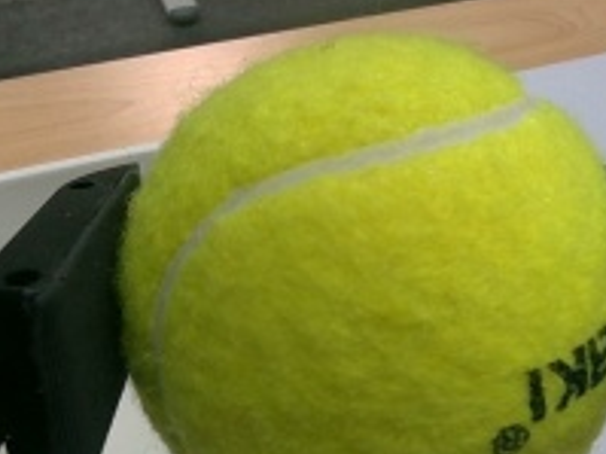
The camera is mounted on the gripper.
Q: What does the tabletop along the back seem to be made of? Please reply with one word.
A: Wood
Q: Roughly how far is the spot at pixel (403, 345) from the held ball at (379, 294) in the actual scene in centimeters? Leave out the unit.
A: 0.6
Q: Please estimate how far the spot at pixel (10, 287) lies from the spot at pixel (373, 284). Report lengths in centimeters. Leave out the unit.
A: 4.1
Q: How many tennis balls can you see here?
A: There is one tennis ball.
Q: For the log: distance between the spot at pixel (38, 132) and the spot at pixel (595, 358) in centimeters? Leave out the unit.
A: 34.7
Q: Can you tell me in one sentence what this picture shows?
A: A close-up of a fuzzy yellow-green tennis ball with a pale seam and dark lettering, next to a black gripper finger, with a light wood-look surface behind it.
